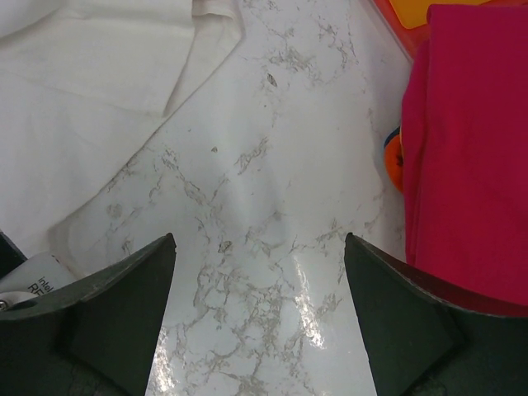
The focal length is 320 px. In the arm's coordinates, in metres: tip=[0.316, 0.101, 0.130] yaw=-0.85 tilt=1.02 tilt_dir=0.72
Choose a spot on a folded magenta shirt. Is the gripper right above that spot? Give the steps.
Folded magenta shirt: at (470, 148)
Where the gripper would land: (258, 246)
Error right in the picture ~ 0.141 m
Error up in the picture ~ 0.062 m
Picture right, in the arm's axes = (cos(yaw), sin(yaw)) = (cos(-0.85), sin(-0.85)) = (0.660, -0.751)
Picture up, in the arm's axes = (-sin(yaw), cos(yaw)) = (0.751, 0.660)
Move = error right * picture right + error up * picture up = 0.141 * (0.660, -0.751) + 0.062 * (0.751, 0.660) = (0.140, -0.065) m
New position = tip + move = (0.316, 0.101) + (0.140, -0.065) = (0.456, 0.036) m
Length of the move = sqrt(0.140**2 + (-0.065)**2) = 0.154 m
Lined up (within 0.02 m)? 0.154 >= 0.02, so no
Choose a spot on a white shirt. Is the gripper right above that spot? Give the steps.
White shirt: at (91, 91)
Where the gripper would land: (258, 246)
Error right in the picture ~ -0.145 m
Error up in the picture ~ 0.134 m
Picture right, in the arm's axes = (cos(yaw), sin(yaw)) = (cos(-0.85), sin(-0.85)) = (0.660, -0.751)
Picture up, in the arm's axes = (-sin(yaw), cos(yaw)) = (0.751, 0.660)
Move = error right * picture right + error up * picture up = -0.145 * (0.660, -0.751) + 0.134 * (0.751, 0.660) = (0.005, 0.197) m
New position = tip + move = (0.316, 0.101) + (0.005, 0.197) = (0.321, 0.298) m
Length of the move = sqrt(0.005**2 + 0.197**2) = 0.197 m
Lined up (within 0.02 m)? 0.197 >= 0.02, so no
